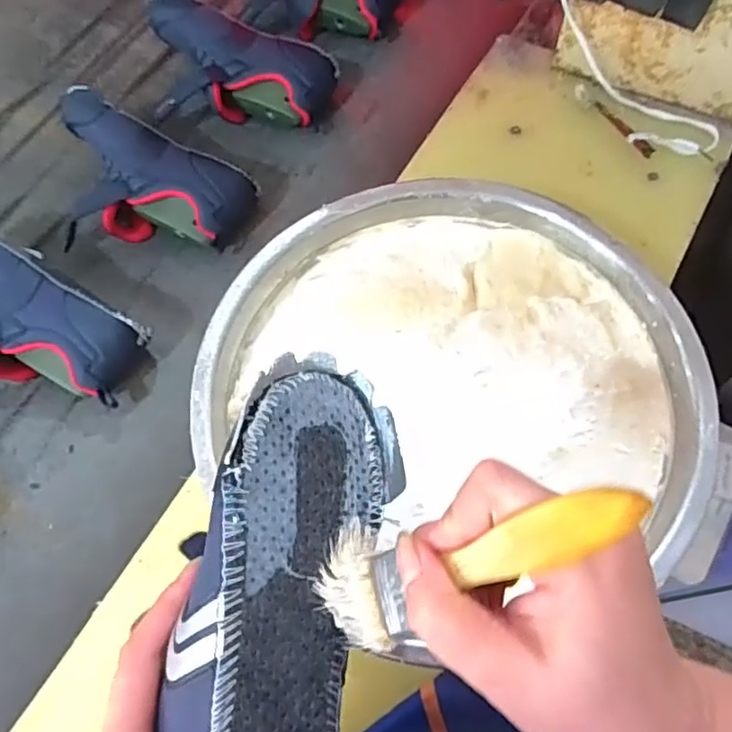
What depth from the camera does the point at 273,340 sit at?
1.558ft

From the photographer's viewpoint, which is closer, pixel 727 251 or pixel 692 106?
pixel 692 106

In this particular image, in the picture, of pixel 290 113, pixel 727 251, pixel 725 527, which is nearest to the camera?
pixel 290 113

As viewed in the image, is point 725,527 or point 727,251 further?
point 727,251

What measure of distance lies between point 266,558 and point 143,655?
0.072m

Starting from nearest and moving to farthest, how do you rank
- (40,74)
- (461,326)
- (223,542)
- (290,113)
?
(223,542)
(461,326)
(290,113)
(40,74)

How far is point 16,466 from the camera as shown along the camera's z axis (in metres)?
0.562

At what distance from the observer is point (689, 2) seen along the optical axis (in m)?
0.535

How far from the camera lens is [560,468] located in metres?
0.426

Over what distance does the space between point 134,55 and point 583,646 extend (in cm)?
83.4

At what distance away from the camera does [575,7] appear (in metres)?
0.611

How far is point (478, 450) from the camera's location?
0.432 metres

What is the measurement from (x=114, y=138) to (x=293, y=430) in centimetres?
48.5

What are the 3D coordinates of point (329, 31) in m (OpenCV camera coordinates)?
(-0.046, -0.422, 0.787)

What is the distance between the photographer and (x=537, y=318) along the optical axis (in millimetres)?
473

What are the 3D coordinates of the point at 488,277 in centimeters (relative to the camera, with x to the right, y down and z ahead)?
(9.7, -7.0, 49.0)

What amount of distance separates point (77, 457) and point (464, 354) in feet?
1.175

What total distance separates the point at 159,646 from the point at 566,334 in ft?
1.120

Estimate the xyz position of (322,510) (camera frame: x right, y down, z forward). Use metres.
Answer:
(-0.020, 0.065, 0.279)

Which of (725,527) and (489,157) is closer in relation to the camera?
(489,157)

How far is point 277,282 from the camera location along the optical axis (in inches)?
18.95

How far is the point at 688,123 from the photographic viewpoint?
62.5cm

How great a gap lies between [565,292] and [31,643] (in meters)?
0.503
